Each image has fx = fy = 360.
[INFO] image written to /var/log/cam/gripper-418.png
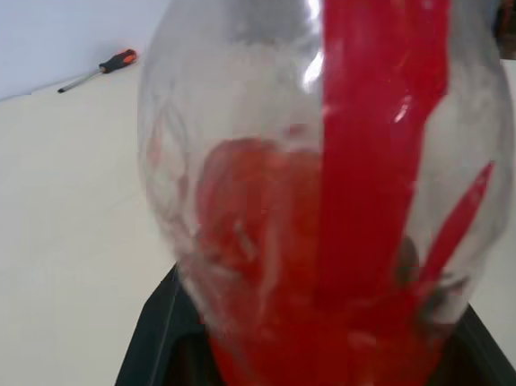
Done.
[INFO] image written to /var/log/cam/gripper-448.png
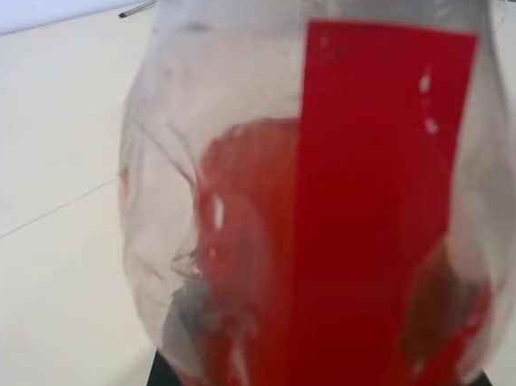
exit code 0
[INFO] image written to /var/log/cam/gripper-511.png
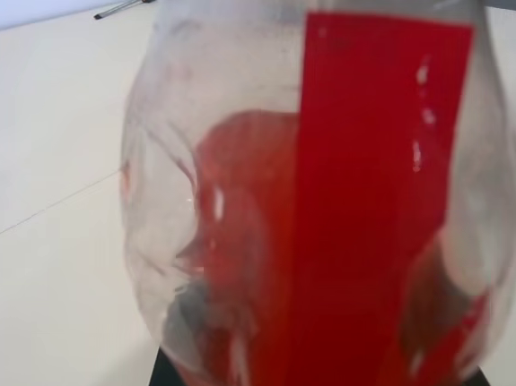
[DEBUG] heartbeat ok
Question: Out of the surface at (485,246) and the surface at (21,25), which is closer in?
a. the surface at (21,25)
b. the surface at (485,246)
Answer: b

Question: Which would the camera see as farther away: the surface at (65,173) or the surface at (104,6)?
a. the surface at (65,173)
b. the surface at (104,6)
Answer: b

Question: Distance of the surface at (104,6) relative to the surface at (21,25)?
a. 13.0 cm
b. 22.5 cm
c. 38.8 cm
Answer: a

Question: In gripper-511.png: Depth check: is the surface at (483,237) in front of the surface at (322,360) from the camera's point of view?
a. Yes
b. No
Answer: b

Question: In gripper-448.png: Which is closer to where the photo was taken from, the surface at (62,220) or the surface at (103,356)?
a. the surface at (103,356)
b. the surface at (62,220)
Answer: a

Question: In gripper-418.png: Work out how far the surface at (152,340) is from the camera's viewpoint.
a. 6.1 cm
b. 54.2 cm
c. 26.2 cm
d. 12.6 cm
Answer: a

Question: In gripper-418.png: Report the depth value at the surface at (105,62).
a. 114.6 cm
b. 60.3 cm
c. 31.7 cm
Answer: b

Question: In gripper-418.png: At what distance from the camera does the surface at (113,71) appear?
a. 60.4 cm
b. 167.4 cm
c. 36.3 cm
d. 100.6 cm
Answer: a

